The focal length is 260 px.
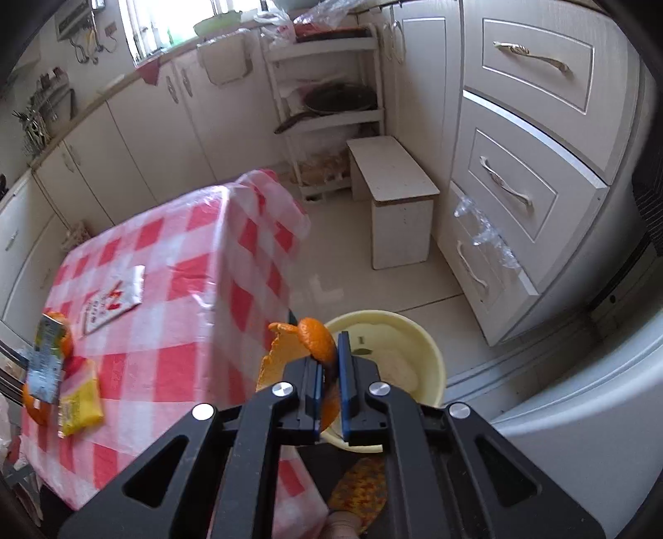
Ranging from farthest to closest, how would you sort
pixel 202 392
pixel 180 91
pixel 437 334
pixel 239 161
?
pixel 239 161 → pixel 180 91 → pixel 437 334 → pixel 202 392

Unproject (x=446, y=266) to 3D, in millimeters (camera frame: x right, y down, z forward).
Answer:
(358, -35, 739)

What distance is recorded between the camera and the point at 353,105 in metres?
0.753

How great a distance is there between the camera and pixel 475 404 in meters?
0.491

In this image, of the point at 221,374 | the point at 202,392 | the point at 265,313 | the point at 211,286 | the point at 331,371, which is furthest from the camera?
the point at 265,313

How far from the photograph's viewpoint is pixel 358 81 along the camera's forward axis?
80.2 cm

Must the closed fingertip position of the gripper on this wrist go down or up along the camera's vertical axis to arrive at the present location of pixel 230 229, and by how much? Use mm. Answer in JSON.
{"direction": "up", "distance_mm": 101}

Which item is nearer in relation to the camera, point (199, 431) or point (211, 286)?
point (199, 431)

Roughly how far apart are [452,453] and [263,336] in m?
0.345

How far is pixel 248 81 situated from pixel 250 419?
109.8 cm

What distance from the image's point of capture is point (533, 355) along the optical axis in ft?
1.718

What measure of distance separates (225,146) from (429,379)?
3.702ft

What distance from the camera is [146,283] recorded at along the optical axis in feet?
0.863

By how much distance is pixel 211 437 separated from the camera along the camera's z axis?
0.184 feet

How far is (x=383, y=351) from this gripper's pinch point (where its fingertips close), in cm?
34.8

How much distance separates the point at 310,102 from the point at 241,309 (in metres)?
0.820

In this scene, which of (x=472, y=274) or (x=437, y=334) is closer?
(x=472, y=274)

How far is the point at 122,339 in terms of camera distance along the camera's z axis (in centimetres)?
21.8

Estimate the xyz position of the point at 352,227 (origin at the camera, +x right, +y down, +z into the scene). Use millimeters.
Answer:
(73, -178, 884)

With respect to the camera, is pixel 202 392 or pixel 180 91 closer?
pixel 202 392

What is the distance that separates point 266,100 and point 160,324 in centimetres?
97.5

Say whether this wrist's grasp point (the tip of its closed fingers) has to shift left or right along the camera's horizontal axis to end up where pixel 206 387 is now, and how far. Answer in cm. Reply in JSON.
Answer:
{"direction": "left", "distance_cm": 10.5}

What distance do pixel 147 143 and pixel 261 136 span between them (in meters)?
0.548

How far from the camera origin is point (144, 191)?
99.2 centimetres

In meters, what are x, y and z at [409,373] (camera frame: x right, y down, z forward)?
(0.139, 0.170, 0.418)

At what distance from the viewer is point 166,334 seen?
0.215m

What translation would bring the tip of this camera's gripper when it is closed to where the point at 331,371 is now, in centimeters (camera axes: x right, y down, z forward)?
(-0.1, 0.2, -2.7)
